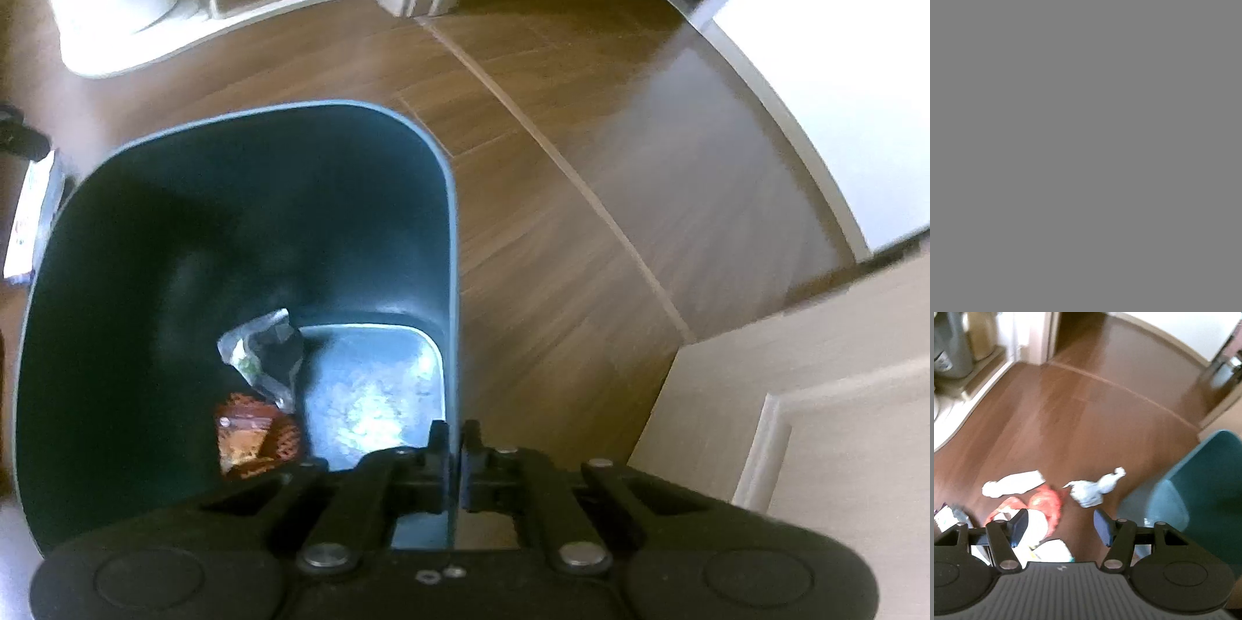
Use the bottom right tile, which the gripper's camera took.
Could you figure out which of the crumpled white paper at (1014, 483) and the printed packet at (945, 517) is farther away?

It would be the crumpled white paper.

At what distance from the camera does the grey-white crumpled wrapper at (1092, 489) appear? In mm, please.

The grey-white crumpled wrapper at (1092, 489) sits about 446mm away.

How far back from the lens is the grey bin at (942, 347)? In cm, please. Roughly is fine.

Maybe 32cm.

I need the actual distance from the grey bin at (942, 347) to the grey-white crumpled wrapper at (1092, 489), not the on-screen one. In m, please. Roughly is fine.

About 0.59m.

